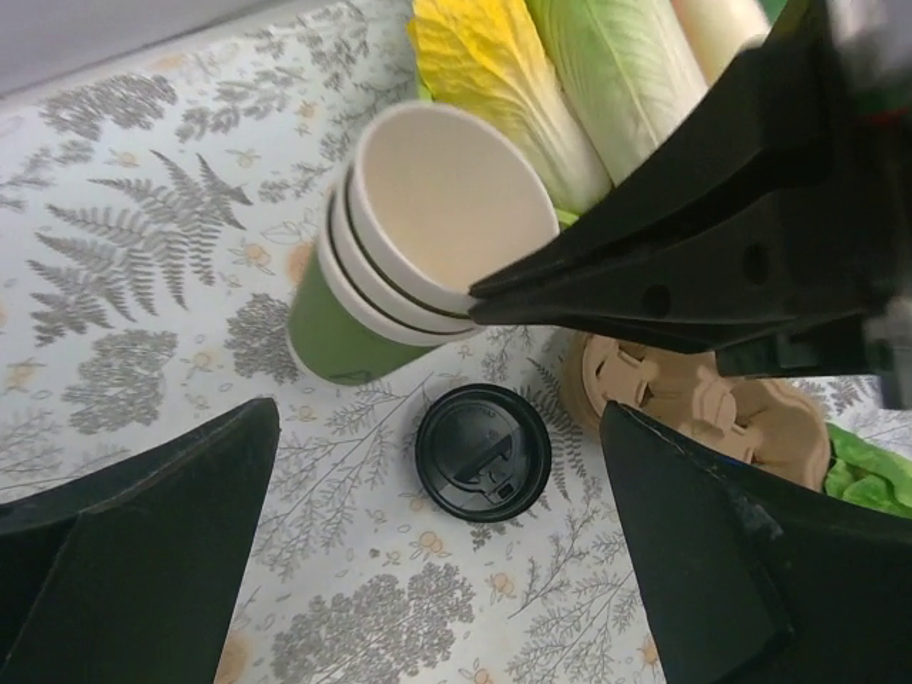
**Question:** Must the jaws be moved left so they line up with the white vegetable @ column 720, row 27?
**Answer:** No

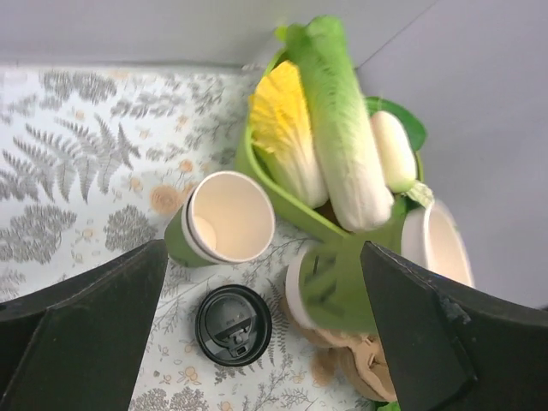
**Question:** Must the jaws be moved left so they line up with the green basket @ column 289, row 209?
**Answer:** No

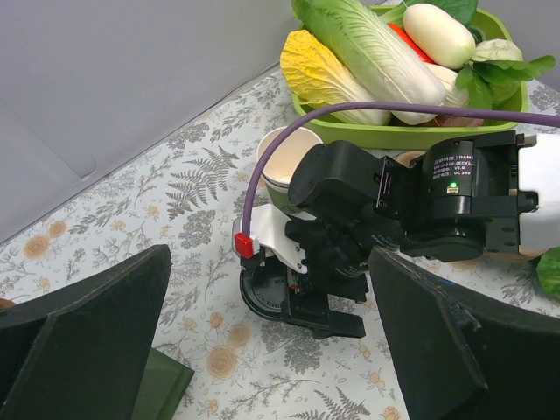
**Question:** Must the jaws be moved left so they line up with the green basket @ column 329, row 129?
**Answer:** No

